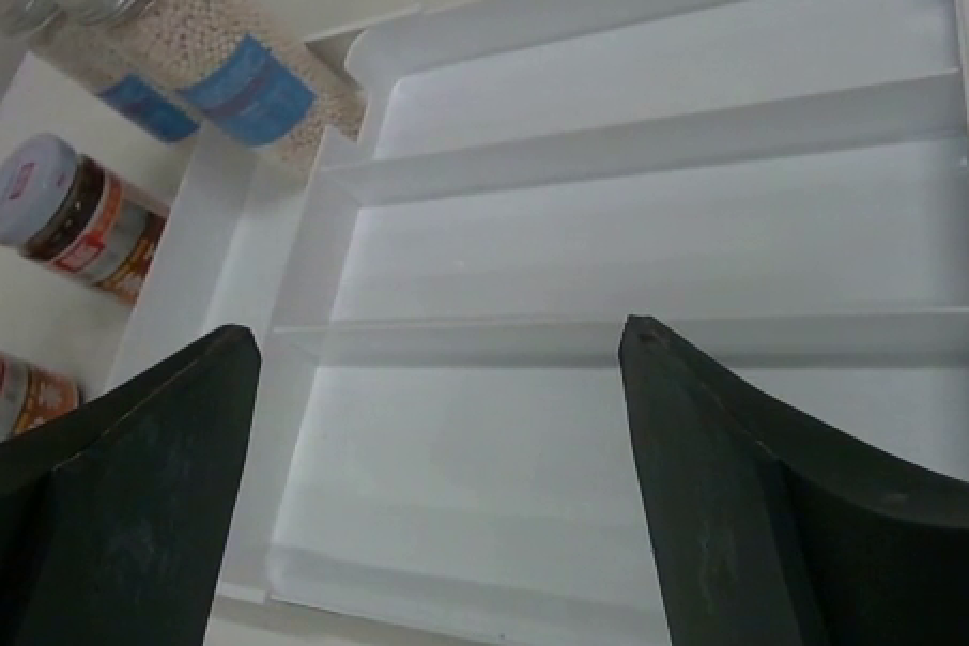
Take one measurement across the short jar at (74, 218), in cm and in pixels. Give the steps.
Physical size ≈ 5.9 cm
Edges: (49, 269), (101, 165)
Apparent size = √((101 - 49)² + (269 - 165)²) = 116 px
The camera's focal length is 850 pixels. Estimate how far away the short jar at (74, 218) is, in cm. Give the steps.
Distance = focal length × physical size / apparent size = 850 × 5.9 / 116 = 43.2 cm
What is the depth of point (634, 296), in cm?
31.5
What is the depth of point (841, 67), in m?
0.313
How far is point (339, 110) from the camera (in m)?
0.416
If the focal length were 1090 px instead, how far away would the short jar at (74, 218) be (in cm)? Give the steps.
Distance = focal length × physical size / apparent size = 1090 × 5.9 / 116 = 55.4 cm
